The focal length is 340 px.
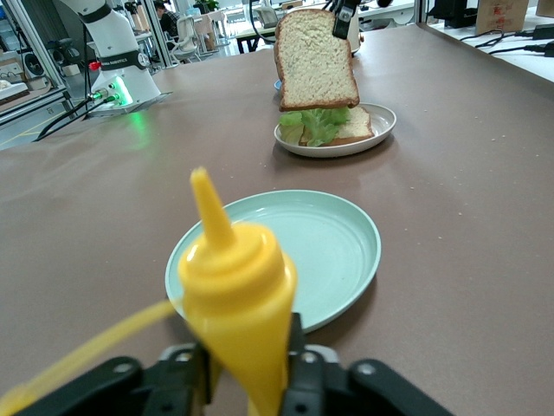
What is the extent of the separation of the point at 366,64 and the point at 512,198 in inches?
29.16

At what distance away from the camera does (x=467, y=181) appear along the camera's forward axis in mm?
392

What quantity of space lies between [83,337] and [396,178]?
0.380m

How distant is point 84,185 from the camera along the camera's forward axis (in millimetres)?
579

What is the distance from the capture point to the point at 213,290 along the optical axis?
0.095m

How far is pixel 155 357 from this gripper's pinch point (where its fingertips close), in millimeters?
143

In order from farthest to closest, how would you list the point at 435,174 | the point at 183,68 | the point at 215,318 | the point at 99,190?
the point at 183,68
the point at 99,190
the point at 435,174
the point at 215,318

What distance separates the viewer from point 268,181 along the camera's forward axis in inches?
18.72

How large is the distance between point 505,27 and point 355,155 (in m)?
0.946

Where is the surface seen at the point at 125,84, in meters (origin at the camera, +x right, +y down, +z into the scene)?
(-0.449, -0.367, 0.976)

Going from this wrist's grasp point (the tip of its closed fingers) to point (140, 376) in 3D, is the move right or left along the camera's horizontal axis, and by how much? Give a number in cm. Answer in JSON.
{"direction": "left", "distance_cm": 3.6}

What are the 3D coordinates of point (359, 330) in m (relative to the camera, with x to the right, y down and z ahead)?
(0.061, 0.092, 0.253)

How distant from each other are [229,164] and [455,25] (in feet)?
3.868

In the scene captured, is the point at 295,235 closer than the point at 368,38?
Yes

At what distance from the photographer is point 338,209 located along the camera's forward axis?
1.170 ft

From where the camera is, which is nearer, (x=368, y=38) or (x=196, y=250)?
(x=196, y=250)

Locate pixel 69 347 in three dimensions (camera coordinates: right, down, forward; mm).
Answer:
(-180, 119, 285)

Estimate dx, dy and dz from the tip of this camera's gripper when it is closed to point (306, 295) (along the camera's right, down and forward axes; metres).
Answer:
(0.034, 0.012, 0.118)

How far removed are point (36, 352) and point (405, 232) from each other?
355 mm

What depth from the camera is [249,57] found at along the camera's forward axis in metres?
1.442

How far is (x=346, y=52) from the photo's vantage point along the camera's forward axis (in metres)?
0.495

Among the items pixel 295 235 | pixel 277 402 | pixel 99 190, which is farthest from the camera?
pixel 99 190

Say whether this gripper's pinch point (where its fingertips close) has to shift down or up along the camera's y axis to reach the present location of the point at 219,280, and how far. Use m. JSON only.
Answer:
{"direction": "up", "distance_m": 0.040}

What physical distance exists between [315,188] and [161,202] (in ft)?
0.723

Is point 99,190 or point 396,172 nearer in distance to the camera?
point 396,172

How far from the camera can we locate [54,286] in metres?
0.359

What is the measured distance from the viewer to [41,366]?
27.4 cm
